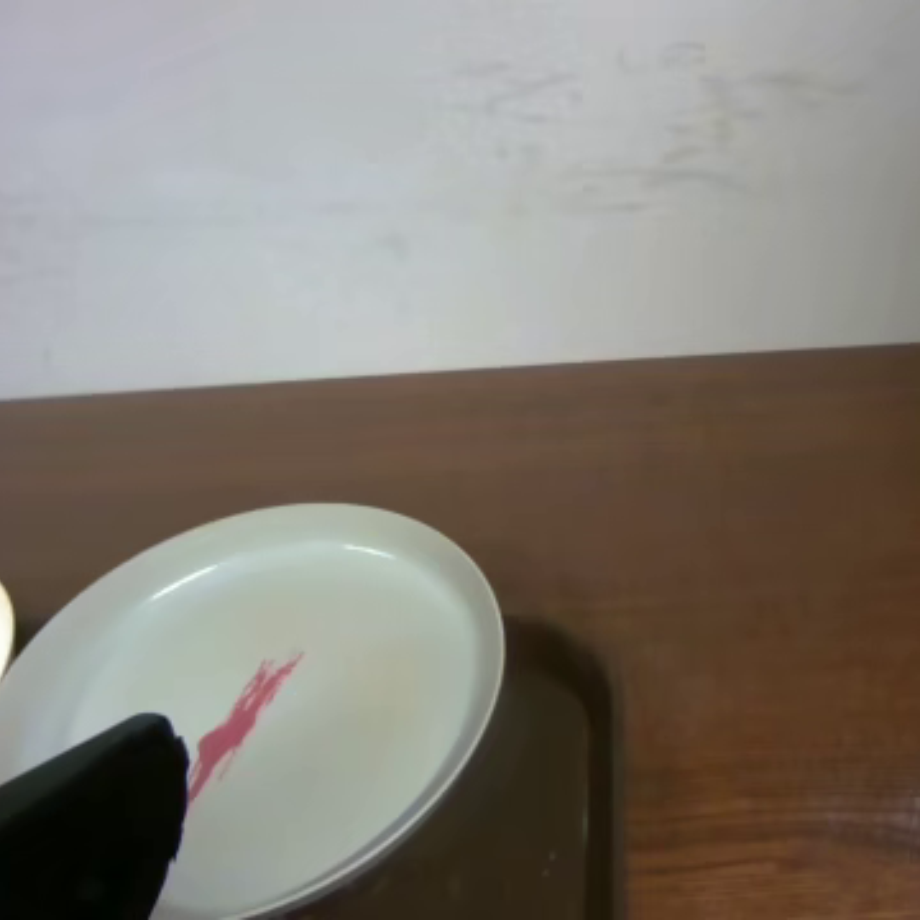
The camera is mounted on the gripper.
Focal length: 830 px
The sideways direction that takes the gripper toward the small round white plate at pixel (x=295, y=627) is left.
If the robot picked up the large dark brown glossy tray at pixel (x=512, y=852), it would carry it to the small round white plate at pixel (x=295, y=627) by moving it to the left in the frame.
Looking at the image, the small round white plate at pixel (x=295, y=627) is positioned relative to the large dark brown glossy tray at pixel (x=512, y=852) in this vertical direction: up.
